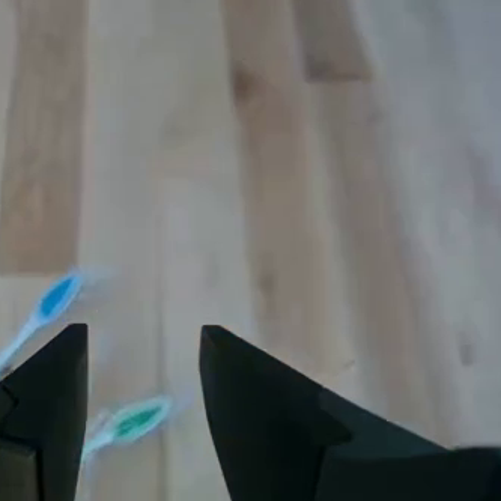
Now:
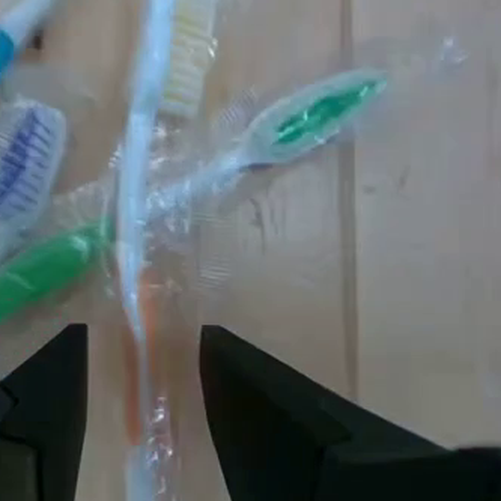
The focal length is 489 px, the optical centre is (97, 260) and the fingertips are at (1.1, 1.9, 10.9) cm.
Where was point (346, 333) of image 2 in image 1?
out of view
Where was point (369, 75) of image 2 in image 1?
[166, 400]
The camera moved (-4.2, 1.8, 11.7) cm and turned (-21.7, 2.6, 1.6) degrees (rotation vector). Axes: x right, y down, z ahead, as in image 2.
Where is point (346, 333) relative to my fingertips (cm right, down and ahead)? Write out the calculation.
Match in image 1: out of view, so can't triangulate
Depth by eye ~ 11.9 cm
Right of the camera = (x - centre x) * depth / focal length = (346 - 97) * 11.9 / 489 = 6.1 cm
Down from the camera = (y - centre y) * depth / focal length = (333 - 260) * 11.9 / 489 = 1.8 cm
From the fingertips = (right, down, depth) - fingertips = (6.1, 1.8, 11.9) - (1.1, 1.9, 10.9) = (5.0, -0.1, 1.0) cm
Would the fingertips close on that exact spot? no
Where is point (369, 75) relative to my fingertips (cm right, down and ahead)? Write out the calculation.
Match in image 1: (166, 400)
Lens distortion: small
Corrected for the turn = (166, 400) rotated by (21.7, -2.6, -1.6) degrees = (143, 209)
Shift in x = 143 - 369 = -226 px
Pixels from centre = 143 - 97 = 46 px
Depth = (focal length * move right - pixels from centre * move ahead) / shift = (489 * (-4.2) - 46 * 11.7) / (-226) = (-2053.8 - 538.2) / (-226) = -2592 / (-226) = 11.5 cm
Right of the camera = (x - centre x) * depth / focal length = (369 - 97) * 11.5 / 489 = 6.4 cm
Down from the camera = (y - centre y) * depth / focal length = (75 - 260) * 11.5 / 489 = -4.4 cm
From the fingertips = (right, down, depth) - fingertips = (6.4, -4.4, 11.5) - (1.1, 1.9, 10.9) = (5.3, -6.3, 0.6) cm
Would the fingertips close on that exact spot? no
